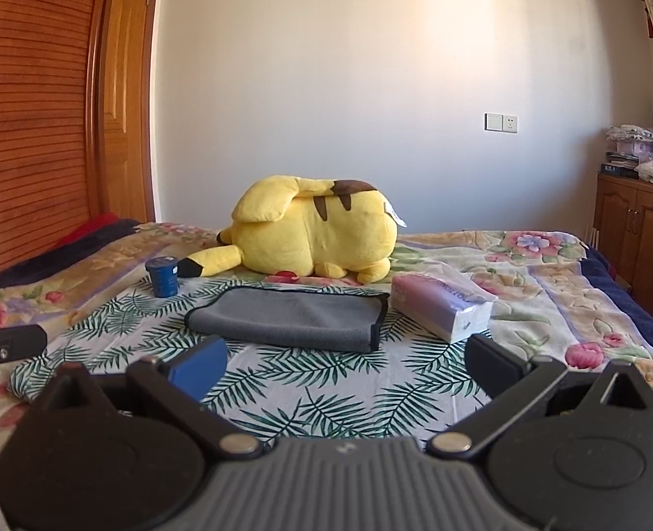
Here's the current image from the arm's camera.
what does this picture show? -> a robot gripper faces a bed with a yellow plush toy, a folded grey cloth, a pack of tissues and a small blue tub on it.
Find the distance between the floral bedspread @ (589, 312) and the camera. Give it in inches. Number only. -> 21.6
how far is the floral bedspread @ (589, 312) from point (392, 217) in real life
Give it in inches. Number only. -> 17.8
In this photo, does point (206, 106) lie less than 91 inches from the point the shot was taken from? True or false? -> true
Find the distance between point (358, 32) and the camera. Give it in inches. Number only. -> 56.4
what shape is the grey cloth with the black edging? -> it's roughly a flat rectangle.
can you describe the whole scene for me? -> it's a bedroom with a plain pale wall, a wooden door on the left and a wooden cabinet on the right. the bed is covered with flowery bedding and a white cloth with green leaves, and a few items including a yellow plush toy are laid out on it. dark gripper jaws fill the bottom of the view.
